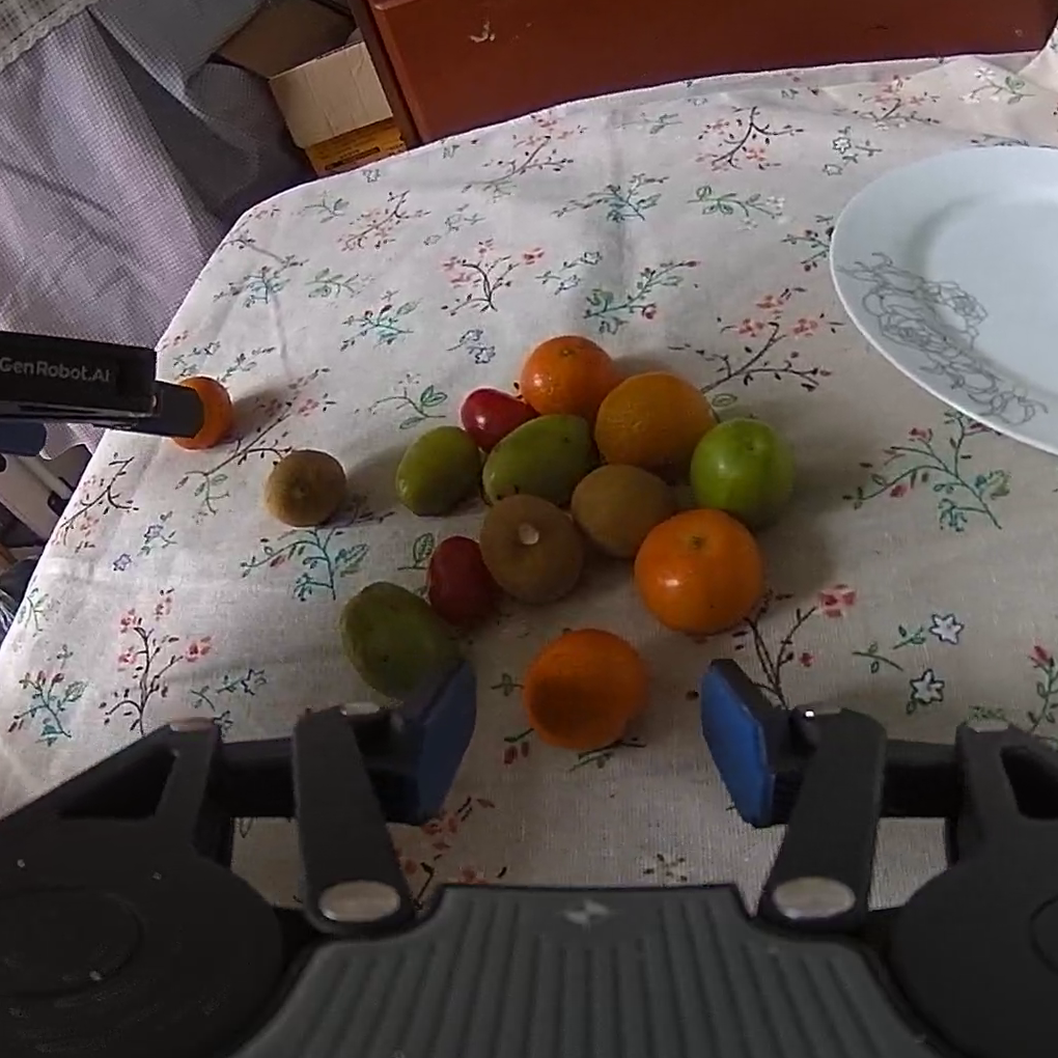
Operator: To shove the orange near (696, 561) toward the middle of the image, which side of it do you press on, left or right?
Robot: right
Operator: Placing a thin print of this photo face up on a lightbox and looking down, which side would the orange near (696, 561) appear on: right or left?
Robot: right
